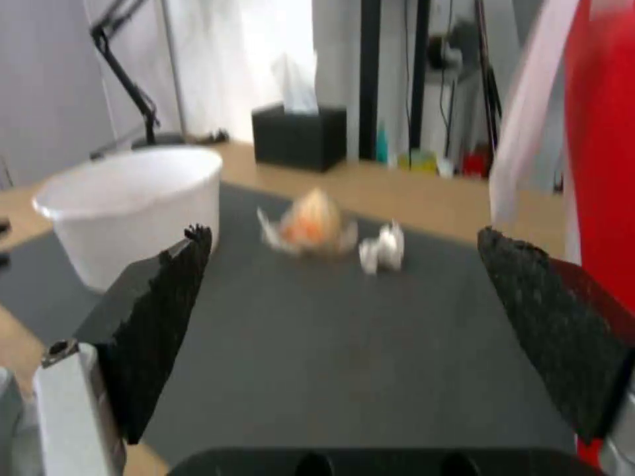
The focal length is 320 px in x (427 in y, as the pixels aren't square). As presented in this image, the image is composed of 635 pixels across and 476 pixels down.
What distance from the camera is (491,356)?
1.033ft

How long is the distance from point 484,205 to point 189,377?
0.501 metres

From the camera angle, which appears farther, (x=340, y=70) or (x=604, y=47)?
(x=340, y=70)

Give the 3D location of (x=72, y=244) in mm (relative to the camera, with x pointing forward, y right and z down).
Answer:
(385, -297, 6)

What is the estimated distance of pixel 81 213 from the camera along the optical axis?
1.186 feet

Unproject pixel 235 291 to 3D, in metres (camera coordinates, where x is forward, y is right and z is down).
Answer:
(0.392, -0.101, 0.049)

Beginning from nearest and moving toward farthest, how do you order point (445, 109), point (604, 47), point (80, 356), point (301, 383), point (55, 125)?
point (80, 356), point (604, 47), point (301, 383), point (55, 125), point (445, 109)

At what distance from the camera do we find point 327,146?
0.742m

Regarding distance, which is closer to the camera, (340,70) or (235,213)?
(235,213)

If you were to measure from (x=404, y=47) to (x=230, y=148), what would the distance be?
72.1cm

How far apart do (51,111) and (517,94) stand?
1366 mm

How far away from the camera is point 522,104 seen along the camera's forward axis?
17.6 cm

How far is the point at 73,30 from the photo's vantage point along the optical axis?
42.51 inches

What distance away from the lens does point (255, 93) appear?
918mm

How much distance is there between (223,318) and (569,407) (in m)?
0.327

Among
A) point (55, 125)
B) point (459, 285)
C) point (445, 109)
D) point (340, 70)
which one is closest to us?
point (459, 285)

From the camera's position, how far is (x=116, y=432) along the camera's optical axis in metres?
0.075

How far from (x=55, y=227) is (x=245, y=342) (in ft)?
0.833

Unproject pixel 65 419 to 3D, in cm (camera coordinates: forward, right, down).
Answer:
(6.1, -4.8, 2.6)

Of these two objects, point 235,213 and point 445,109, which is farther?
point 445,109

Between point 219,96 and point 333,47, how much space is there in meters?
0.376

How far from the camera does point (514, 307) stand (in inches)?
4.01

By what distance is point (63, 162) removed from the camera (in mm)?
1112
